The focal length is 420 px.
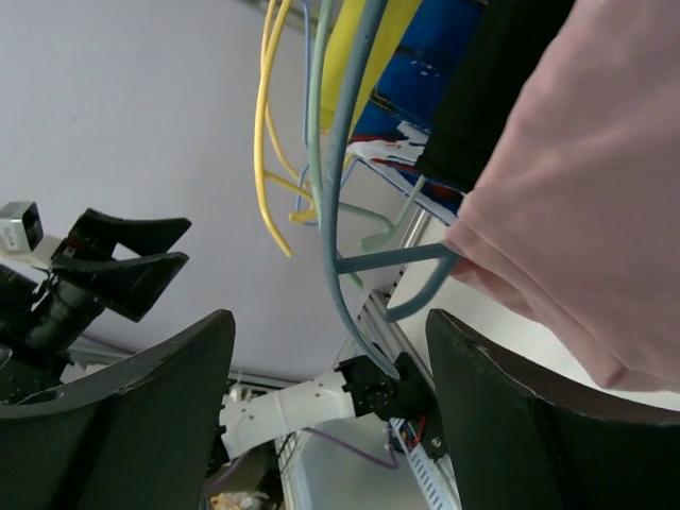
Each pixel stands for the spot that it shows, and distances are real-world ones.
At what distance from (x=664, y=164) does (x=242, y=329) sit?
33.68 inches

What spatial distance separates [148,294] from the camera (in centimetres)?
43.4

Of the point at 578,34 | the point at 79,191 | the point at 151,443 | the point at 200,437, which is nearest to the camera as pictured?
the point at 151,443

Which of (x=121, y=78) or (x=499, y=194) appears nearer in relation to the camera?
(x=499, y=194)

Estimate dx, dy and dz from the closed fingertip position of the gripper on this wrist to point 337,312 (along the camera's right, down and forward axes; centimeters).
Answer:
(-0.2, 10.4, 80.8)

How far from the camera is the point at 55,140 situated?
0.658 m

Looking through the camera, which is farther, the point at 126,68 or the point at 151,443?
the point at 126,68

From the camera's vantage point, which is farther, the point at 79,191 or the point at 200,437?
the point at 79,191

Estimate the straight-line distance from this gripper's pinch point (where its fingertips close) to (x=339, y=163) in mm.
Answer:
58

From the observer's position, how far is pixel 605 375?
0.171m

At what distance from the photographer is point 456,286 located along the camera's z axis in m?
0.706

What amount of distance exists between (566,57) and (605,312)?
10.1 cm

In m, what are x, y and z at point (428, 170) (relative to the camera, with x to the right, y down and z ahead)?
(0.060, -0.059, 0.279)

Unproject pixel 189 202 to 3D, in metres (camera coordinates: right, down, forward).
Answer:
(-0.274, -0.102, 0.757)

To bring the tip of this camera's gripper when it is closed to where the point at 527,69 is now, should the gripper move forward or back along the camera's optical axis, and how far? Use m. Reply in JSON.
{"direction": "forward", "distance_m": 0.100}

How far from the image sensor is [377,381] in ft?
2.093

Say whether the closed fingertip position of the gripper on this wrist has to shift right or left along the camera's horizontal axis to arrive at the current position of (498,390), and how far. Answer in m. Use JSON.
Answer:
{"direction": "right", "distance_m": 0.035}

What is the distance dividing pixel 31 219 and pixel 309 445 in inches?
33.13

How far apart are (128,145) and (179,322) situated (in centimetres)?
37.0

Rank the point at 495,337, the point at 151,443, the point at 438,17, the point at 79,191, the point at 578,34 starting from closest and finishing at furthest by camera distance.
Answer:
1. the point at 151,443
2. the point at 578,34
3. the point at 438,17
4. the point at 495,337
5. the point at 79,191

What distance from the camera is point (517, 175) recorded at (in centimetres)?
16.6

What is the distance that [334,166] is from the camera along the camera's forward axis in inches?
6.30

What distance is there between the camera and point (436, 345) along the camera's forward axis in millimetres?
133

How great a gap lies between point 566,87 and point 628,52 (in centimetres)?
2.1

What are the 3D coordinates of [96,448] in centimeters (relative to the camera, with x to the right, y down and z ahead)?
(-3.8, 3.0, 6.4)

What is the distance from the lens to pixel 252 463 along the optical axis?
231.3 centimetres
